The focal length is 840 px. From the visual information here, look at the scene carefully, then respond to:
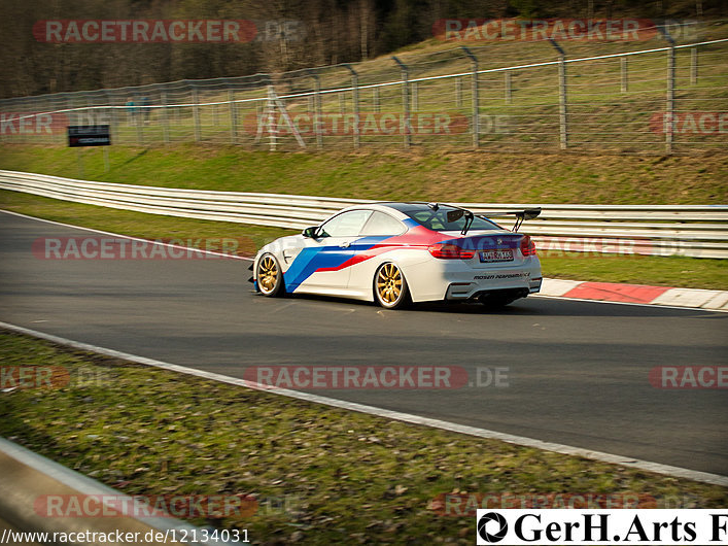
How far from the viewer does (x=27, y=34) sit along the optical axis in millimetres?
68041

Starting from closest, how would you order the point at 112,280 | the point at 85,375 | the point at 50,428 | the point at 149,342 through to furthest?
the point at 50,428
the point at 85,375
the point at 149,342
the point at 112,280

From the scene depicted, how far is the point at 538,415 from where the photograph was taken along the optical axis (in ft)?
19.5

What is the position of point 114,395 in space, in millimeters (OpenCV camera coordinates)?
(-1958, 959, 6651)

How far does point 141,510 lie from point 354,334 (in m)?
6.06

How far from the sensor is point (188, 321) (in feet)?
34.2

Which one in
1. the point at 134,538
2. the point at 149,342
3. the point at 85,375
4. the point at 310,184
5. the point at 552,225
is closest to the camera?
the point at 134,538

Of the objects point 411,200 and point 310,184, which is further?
point 310,184

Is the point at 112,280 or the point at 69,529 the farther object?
the point at 112,280

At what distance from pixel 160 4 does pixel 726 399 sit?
73421 millimetres

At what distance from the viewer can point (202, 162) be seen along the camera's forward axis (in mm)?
34118

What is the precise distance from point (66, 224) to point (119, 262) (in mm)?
10288

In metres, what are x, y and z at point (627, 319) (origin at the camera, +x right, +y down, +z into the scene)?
(3.17, 0.56, 10.11)

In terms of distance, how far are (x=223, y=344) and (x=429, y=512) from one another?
530 centimetres

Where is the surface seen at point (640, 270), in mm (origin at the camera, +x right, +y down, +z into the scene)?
(4716, -44, 14292)

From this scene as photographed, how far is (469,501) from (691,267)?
1147cm

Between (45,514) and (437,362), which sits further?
(437,362)

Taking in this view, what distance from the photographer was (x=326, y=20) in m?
58.4

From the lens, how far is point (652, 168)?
65.8 feet

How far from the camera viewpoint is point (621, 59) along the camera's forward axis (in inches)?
1149

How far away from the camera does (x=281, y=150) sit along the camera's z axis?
32.0 m

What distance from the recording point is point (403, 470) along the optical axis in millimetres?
4685

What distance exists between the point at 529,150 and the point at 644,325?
1432 centimetres
